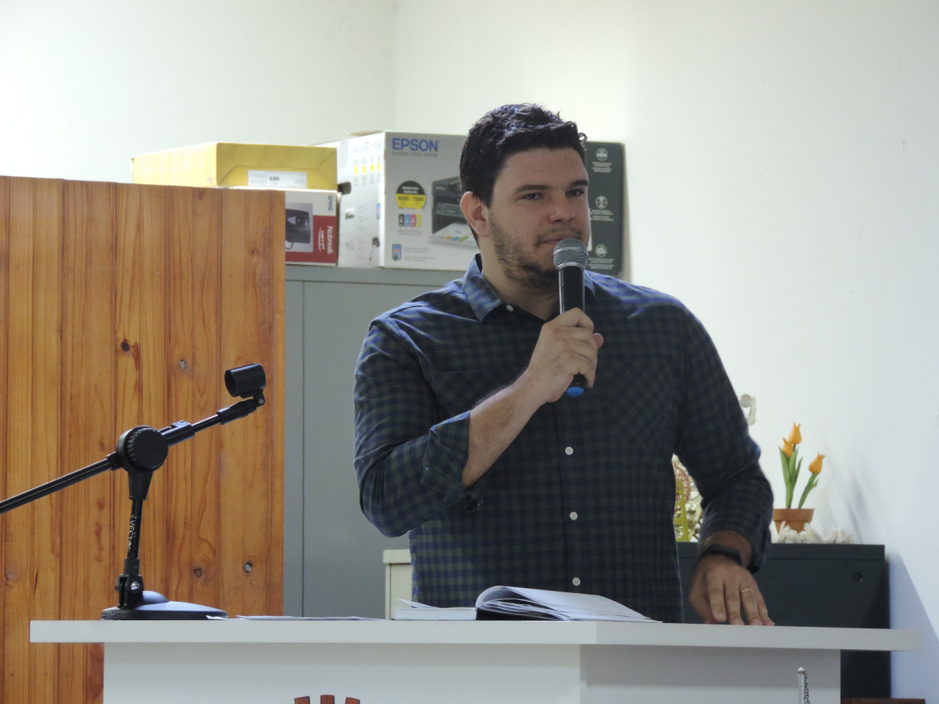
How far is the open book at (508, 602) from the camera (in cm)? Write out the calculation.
Edges: (394, 617), (647, 617)
Physical size: about 35.3 cm
Apparent size = 647 - 394 = 253 px
Focal length: about 6040 px
Distance from the camera = focal length * physical size / apparent size = 6040 * 35.3 / 253 = 842.7 cm
